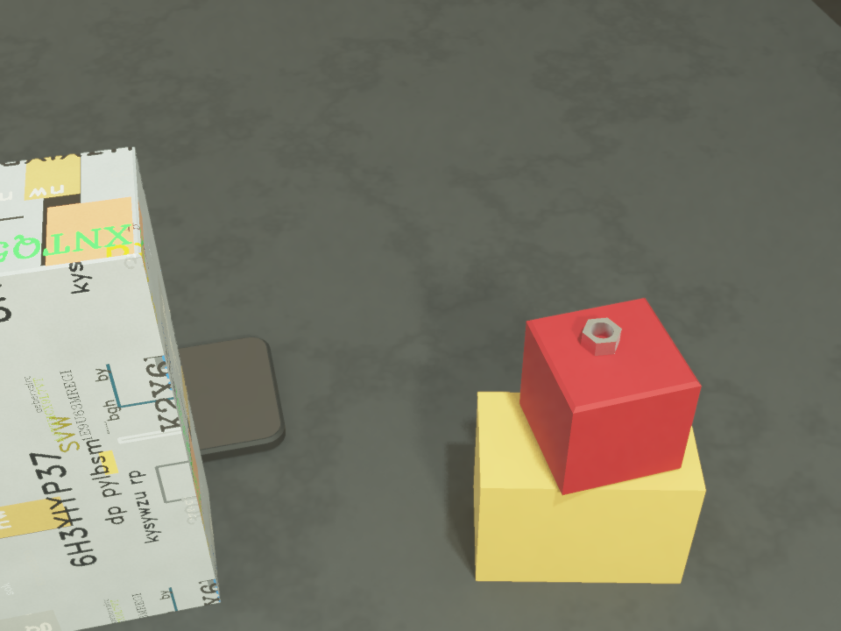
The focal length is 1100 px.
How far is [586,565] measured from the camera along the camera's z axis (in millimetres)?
457

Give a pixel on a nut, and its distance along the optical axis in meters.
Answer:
[604,330], 0.412 meters

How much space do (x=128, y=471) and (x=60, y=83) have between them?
45.2cm

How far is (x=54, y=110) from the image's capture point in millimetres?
737

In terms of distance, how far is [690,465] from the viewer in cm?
43.1

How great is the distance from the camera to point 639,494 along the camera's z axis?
42.5cm

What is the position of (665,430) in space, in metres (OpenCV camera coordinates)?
(0.091, 0.043, 0.409)

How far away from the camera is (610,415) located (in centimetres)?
39.4

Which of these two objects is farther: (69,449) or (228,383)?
(228,383)

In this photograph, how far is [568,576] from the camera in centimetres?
46.3

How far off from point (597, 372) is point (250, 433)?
188 mm

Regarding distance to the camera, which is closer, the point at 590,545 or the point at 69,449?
the point at 69,449

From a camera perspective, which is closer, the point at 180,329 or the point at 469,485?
the point at 469,485

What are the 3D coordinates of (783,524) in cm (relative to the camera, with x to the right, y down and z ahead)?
(16.0, 9.2, 48.7)

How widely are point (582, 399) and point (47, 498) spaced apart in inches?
7.62

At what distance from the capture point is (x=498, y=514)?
17.11 inches

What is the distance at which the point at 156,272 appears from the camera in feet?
1.26

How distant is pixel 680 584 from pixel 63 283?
283 millimetres
